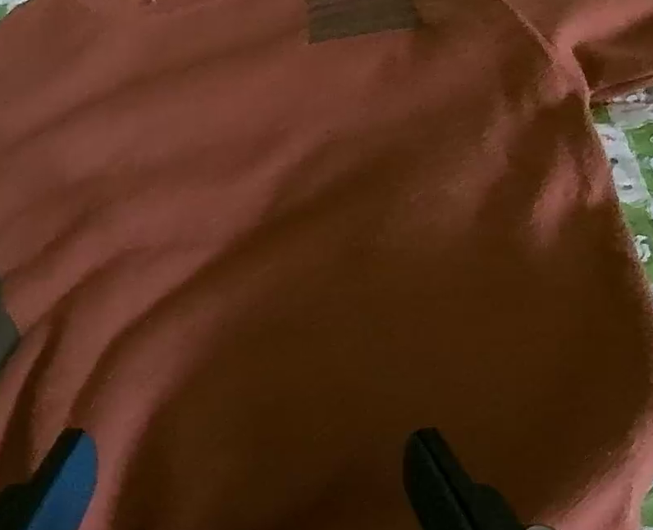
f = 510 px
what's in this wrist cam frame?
A reddish-brown garment is spread over a green and white patterned surface, with two dark gripper fingertips at the bottom of the frame and a shadow across the fabric.

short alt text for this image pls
Rust-coloured garment below gripper fingers

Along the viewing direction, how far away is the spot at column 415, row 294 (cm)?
19.7 cm.

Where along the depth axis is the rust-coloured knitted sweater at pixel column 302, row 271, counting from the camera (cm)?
21.8 cm.

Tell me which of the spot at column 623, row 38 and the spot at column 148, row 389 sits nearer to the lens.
The spot at column 148, row 389.

